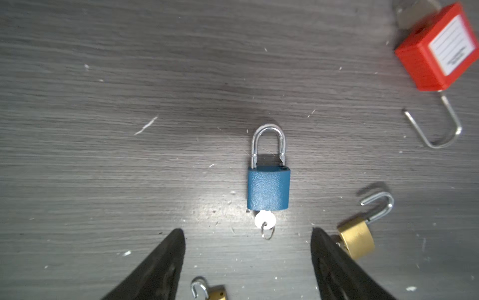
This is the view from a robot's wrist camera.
Prompt: Which way along the image's horizontal axis does the red lock need to go to meet the brass-coloured padlock near (x=355, y=233)? Choose left or right.
(A) right
(B) left
Response: (B)

Prompt: With the brass-coloured padlock near (x=355, y=233) as the fixed target, is the blue padlock near (x=268, y=178) moved down or up in the image?
(A) up
(B) down
Response: (B)

Prompt: Based on the image, should the gripper go right or left to line up with the blue padlock near (x=268, y=178)?
(A) right
(B) left
Response: (A)

Prompt: Should the red lock go down or up in the frame in order to reach the blue padlock near (x=268, y=178)?
(A) up
(B) down
Response: (B)

